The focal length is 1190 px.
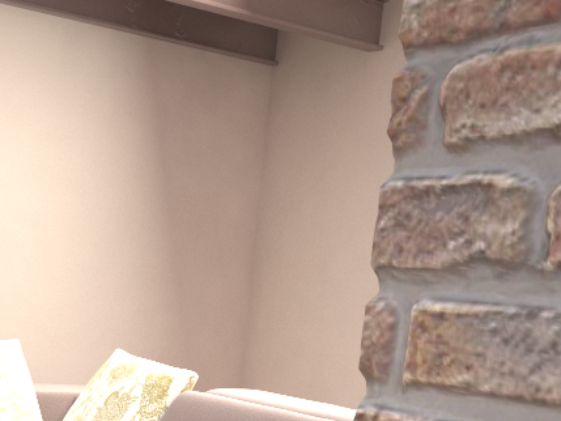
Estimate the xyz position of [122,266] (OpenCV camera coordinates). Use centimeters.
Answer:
(-71, 24, 541)

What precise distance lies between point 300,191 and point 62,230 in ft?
3.70

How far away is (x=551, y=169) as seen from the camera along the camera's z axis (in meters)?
0.77

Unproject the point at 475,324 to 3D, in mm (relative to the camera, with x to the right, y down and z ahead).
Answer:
(126, 73, 788)

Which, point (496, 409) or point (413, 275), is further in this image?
point (413, 275)

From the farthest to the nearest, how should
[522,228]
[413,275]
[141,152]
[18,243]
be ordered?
[141,152], [18,243], [413,275], [522,228]

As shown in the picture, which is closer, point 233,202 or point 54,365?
point 54,365

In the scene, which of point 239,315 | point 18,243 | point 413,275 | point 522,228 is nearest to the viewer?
point 522,228

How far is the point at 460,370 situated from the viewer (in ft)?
2.60

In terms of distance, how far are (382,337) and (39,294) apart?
4.44 metres

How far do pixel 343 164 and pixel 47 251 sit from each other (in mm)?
1344

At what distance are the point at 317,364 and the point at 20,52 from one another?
1820 mm

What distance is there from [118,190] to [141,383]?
1.83 metres

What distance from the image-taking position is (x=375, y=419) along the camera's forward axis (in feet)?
2.77

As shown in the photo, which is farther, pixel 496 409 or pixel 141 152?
pixel 141 152

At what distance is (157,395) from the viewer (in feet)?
12.0

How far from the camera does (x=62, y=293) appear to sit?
17.1 feet

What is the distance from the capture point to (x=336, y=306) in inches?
212

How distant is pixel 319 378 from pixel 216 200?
3.21 ft

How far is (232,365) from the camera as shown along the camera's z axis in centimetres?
580

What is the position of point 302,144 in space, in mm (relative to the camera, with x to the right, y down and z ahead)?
(96, -280, 5695)

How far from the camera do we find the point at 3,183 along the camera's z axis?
5.05m

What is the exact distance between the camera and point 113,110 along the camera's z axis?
17.7ft
